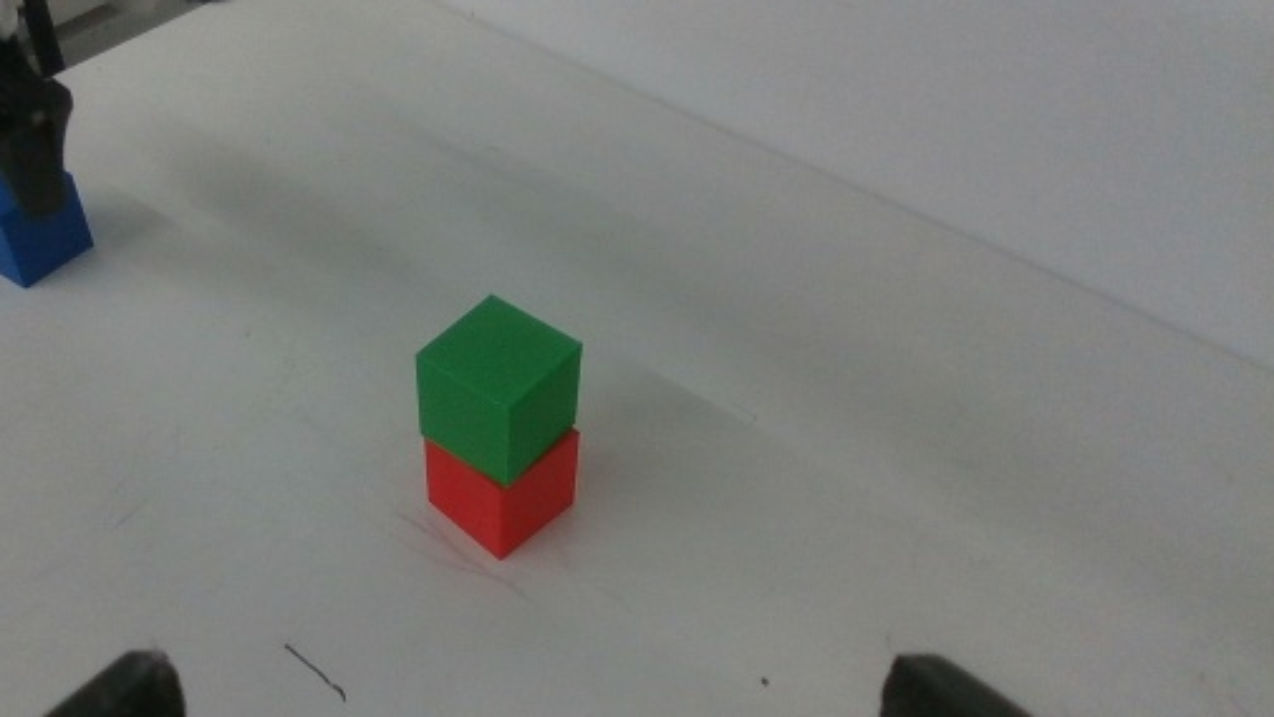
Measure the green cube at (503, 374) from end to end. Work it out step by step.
Real span: about 6.7 cm
Endpoints: (456, 455), (535, 320)
Span in the image = sqrt((535 - 456)^2 + (455 - 320)^2) = 156 px
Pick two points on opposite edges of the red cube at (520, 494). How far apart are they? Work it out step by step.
Real span: about 6.6 cm
Endpoints: (433, 500), (574, 491)
Span in the image = sqrt((574 - 433)^2 + (500 - 491)^2) = 141 px
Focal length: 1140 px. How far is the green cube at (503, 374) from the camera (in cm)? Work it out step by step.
Distance from the camera = focal length * real span / span in the image = 1140 * 6.7 / 156 = 49.0 cm
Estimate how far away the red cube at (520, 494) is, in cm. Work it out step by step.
Distance from the camera = focal length * real span / span in the image = 1140 * 6.6 / 141 = 53.4 cm
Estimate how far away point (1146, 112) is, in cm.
59.0
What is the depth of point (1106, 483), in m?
0.561
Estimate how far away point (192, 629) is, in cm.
50.0
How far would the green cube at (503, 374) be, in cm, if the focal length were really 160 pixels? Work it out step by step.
Distance from the camera = focal length * real span / span in the image = 160 * 6.7 / 156 = 6.9 cm
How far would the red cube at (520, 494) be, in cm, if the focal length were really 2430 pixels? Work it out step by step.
Distance from the camera = focal length * real span / span in the image = 2430 * 6.6 / 141 = 113.7 cm
